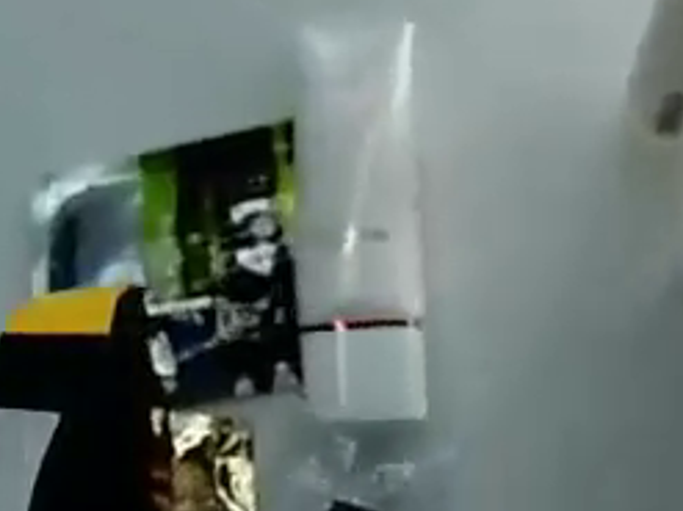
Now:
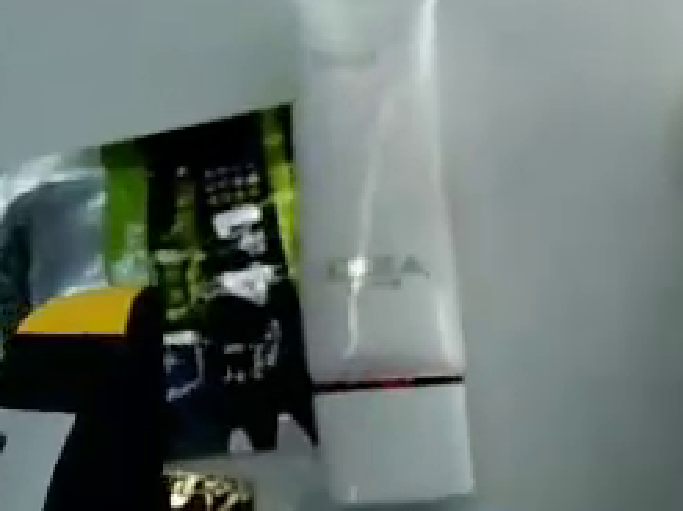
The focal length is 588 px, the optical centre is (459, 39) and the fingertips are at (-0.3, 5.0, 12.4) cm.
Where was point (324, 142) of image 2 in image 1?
[318, 145]
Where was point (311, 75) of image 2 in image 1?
[306, 94]
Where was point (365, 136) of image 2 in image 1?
[349, 138]
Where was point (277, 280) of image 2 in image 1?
[280, 257]
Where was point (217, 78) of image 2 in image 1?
[228, 99]
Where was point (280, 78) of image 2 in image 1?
[284, 99]
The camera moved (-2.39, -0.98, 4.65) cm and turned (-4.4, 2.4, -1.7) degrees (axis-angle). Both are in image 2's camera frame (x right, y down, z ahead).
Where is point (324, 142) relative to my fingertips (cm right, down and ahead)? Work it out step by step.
Same point in image 1: (318, 145)
Lens distortion: small
With the camera's turn undone = (318, 145) rotated by (4.4, -2.4, 1.7) degrees = (291, 95)
Shift in y = 95 - 142 = -47 px
Pixels from centre = 95 - 39 = 56 px
Depth = (focal length * move down - pixels from centre * move ahead) / shift = (588 * (-0.98) - 56 * 4.65) / (-47) = (-576.24 - 260.4) / (-47) = -836.64 / (-47) = 17.8 cm
Right of the camera = (x - centre x) * depth / focal length = (324 - 459) * 17.8 / 588 = -4.1 cm
Down from the camera = (y - centre y) * depth / focal length = (142 - 39) * 17.8 / 588 = 3.1 cm
Offset = (right, down, depth) - fingertips = (-4.1, 3.1, 17.8) - (-0.3, 5.0, 12.4) = (-3.8, -1.9, 5.4) cm
Between the fingers? no
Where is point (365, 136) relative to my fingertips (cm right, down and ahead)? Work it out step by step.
Same point in image 1: (349, 138)
Lens distortion: small
With the camera's turn undone = (349, 138) rotated by (4.4, -2.4, 1.7) degrees = (322, 89)
Shift in y = 89 - 136 = -47 px
Pixels from centre = 89 - 39 = 50 px
Depth = (focal length * move down - pixels from centre * move ahead) / shift = (588 * (-0.98) - 50 * 4.65) / (-47) = (-576.24 - 232.5) / (-47) = -808.74 / (-47) = 17.2 cm
Right of the camera = (x - centre x) * depth / focal length = (365 - 459) * 17.2 / 588 = -2.7 cm
Down from the camera = (y - centre y) * depth / focal length = (136 - 39) * 17.2 / 588 = 2.8 cm
Offset = (right, down, depth) - fingertips = (-2.7, 2.8, 17.2) - (-0.3, 5.0, 12.4) = (-2.4, -2.2, 4.8) cm
Between the fingers? no
